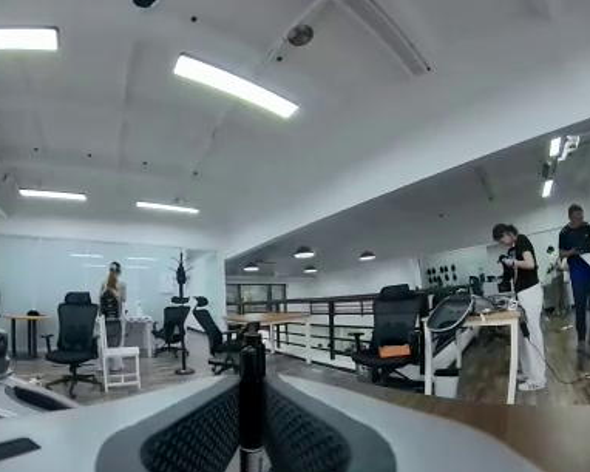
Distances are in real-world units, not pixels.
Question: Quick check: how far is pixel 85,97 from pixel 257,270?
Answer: Around 458 cm

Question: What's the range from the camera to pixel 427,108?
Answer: Around 229 cm

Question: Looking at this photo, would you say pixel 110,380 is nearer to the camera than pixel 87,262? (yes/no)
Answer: Yes

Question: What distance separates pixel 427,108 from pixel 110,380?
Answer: Around 474 cm

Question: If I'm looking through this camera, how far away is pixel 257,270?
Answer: Around 534 cm

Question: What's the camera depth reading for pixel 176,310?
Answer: Around 336 cm

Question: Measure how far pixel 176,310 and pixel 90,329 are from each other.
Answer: Around 153 cm

